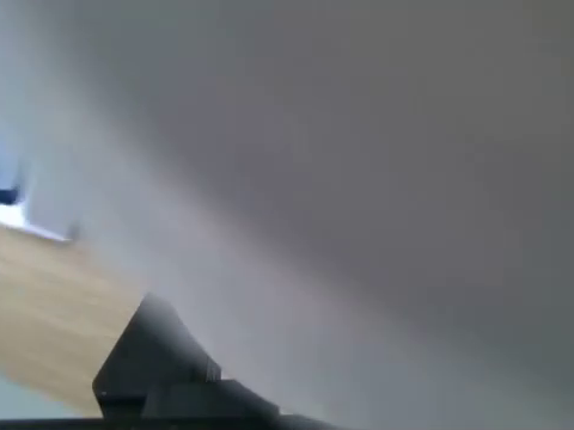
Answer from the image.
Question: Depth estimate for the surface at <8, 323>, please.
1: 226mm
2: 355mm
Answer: 2

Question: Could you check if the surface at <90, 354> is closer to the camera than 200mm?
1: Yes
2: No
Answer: 2

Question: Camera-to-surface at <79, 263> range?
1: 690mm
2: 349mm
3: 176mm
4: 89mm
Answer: 2

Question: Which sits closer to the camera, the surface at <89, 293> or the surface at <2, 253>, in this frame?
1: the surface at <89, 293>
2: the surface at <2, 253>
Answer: 1

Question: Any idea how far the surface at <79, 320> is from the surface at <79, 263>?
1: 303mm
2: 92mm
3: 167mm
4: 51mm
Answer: 4

